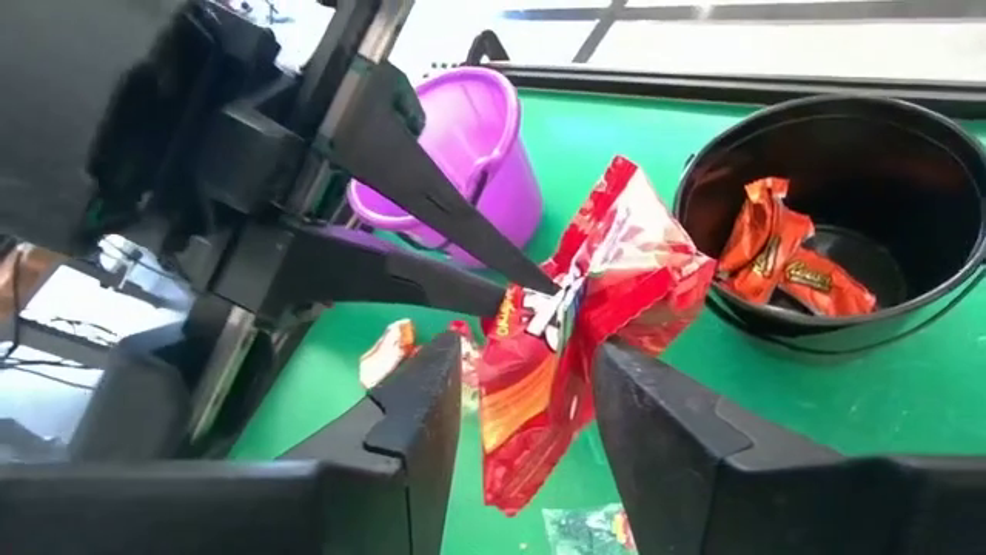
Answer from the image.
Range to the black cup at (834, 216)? about 34.9cm
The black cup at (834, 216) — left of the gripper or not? no
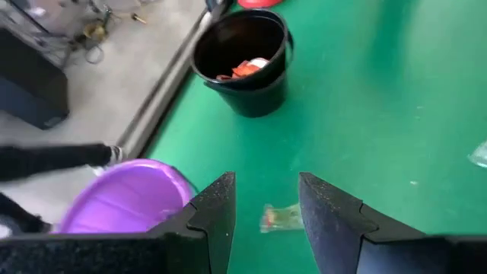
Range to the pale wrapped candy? about 33.0cm
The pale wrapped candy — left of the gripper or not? no
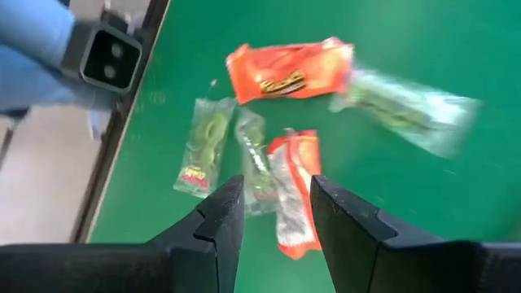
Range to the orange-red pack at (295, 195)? about 16.5cm
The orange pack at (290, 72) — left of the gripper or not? no
